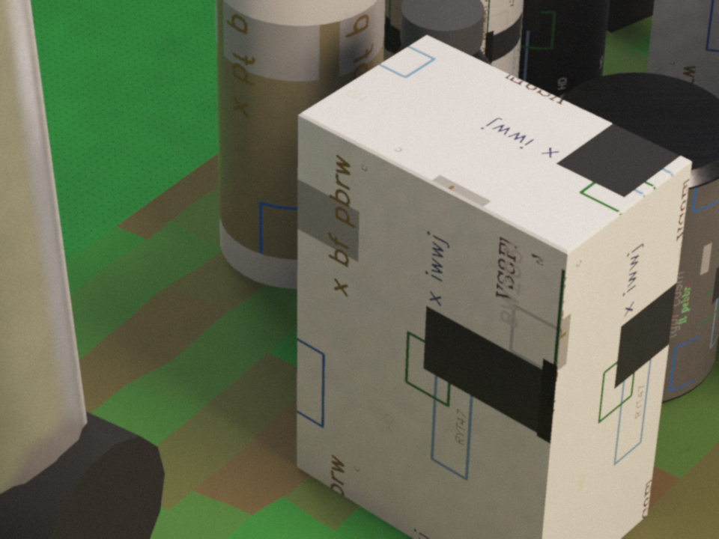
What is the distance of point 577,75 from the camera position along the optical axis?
103.9cm

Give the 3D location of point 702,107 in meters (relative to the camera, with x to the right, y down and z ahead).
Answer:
(0.127, -0.060, 0.900)

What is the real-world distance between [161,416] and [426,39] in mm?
187

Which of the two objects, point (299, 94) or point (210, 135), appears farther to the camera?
point (210, 135)

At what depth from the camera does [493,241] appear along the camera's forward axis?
76.9 centimetres

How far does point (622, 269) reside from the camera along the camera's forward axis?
782 millimetres

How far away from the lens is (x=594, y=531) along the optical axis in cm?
85.5

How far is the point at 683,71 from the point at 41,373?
1.335 ft

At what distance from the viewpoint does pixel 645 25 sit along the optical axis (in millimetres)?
1150

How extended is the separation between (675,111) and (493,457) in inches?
6.33

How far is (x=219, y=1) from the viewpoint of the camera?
3.043 feet

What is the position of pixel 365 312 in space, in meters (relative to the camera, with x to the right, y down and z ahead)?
(0.002, 0.015, 0.830)

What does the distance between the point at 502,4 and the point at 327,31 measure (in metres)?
0.088

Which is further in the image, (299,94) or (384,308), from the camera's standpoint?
(299,94)

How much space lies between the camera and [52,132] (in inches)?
89.13

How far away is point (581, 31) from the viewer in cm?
102.5

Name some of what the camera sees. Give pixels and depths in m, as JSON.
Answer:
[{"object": "box", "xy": [481, 302], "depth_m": 0.787}]

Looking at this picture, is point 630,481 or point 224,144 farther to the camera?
point 224,144
